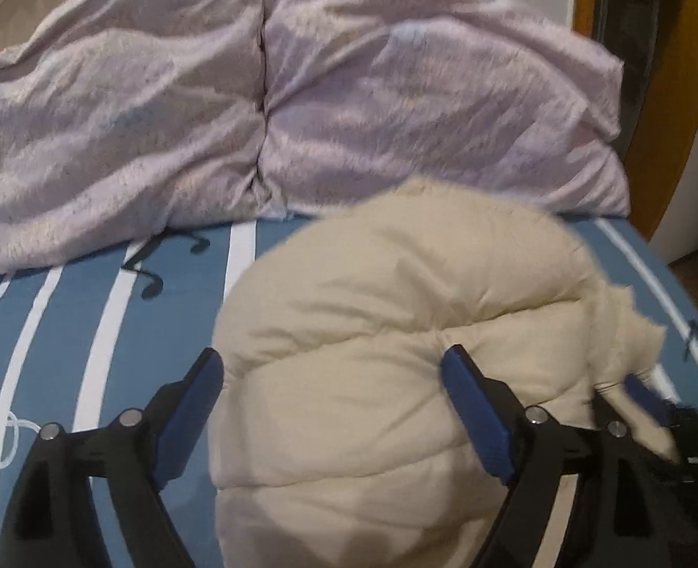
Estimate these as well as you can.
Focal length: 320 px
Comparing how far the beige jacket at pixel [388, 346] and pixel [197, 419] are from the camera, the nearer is pixel [197, 419].
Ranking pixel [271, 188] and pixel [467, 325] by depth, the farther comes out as pixel [271, 188].
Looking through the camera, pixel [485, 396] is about 0.082 meters away.
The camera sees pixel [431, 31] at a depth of 0.235 meters.
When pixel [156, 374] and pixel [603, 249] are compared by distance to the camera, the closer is pixel [156, 374].
